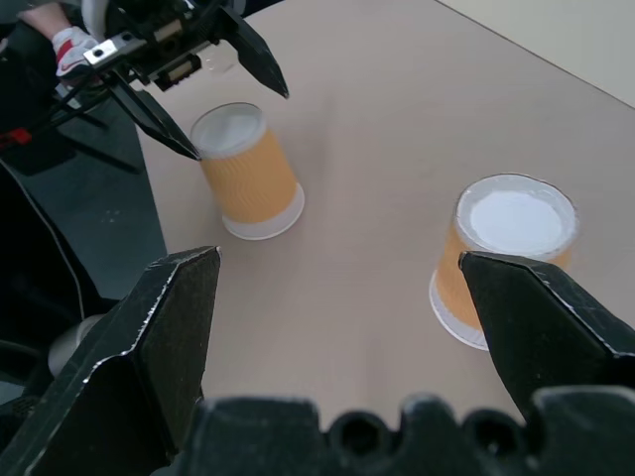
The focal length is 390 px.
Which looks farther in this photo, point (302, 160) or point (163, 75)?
point (302, 160)

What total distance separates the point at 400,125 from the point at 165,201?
233 mm

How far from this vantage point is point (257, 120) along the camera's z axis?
261 mm

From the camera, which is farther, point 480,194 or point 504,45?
point 504,45

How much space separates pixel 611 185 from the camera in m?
0.289

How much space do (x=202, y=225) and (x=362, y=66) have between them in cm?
26.4

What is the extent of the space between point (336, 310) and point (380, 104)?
0.767 ft

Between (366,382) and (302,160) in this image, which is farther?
(302,160)

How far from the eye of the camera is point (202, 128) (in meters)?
0.265

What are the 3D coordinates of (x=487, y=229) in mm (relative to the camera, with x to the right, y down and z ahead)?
(85, -4, 188)

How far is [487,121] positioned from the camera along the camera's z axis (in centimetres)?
35.3

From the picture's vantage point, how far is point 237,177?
0.877ft

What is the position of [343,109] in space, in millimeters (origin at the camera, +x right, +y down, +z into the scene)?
(32, -133, 404)

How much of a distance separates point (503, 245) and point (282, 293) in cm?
15.6

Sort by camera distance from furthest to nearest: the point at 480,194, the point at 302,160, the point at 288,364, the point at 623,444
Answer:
1. the point at 302,160
2. the point at 288,364
3. the point at 480,194
4. the point at 623,444

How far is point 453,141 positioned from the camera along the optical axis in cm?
34.6

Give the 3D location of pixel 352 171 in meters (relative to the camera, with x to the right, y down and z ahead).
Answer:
(0.036, -0.059, 0.347)

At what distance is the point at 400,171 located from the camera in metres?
0.337

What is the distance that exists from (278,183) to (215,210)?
8.4cm

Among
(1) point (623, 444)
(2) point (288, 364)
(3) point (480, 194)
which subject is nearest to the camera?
(1) point (623, 444)

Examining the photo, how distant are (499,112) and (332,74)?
188 millimetres

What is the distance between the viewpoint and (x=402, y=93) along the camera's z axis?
0.404 m

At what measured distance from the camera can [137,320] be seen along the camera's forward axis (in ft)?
0.201
